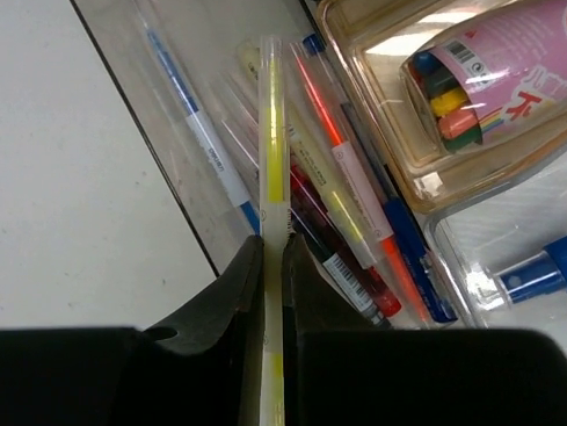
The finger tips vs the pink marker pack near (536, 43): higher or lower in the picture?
Lower.
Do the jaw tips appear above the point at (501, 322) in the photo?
Yes.
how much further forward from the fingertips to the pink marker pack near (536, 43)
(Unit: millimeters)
57 mm.
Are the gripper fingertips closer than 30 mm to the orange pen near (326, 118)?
No.
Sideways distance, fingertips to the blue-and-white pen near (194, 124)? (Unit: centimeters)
Left by 4.3 cm.
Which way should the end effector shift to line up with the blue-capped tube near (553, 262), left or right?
Right.
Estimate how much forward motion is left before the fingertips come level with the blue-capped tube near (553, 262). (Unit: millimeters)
13 mm.
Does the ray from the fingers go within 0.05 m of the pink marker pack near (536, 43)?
No.
